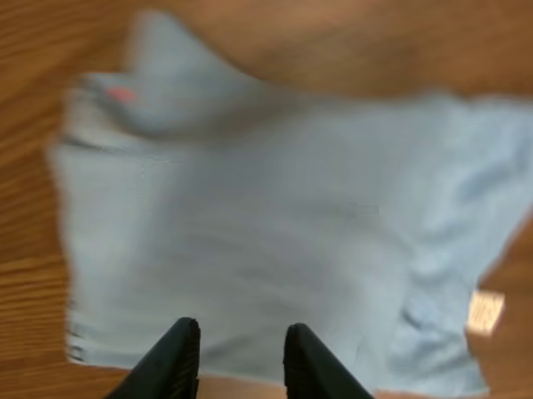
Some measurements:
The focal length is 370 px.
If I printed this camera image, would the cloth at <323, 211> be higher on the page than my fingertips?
yes
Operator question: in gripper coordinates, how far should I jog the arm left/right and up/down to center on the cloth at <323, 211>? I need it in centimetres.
right 4.8cm, then down 2.9cm
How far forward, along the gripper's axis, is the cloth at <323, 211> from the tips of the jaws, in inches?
5.1in
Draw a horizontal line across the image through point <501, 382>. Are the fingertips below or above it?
above
